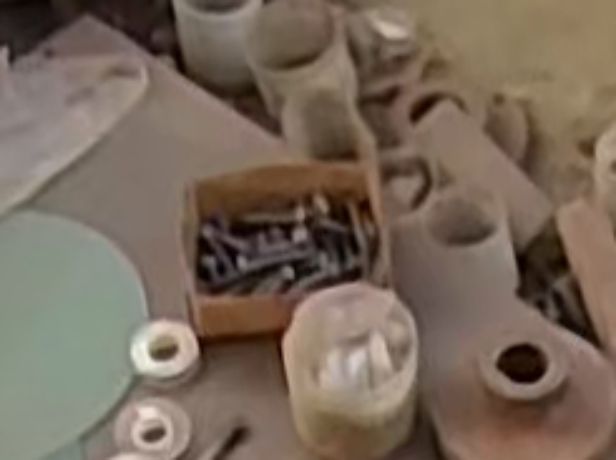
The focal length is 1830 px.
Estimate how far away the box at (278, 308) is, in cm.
168.3
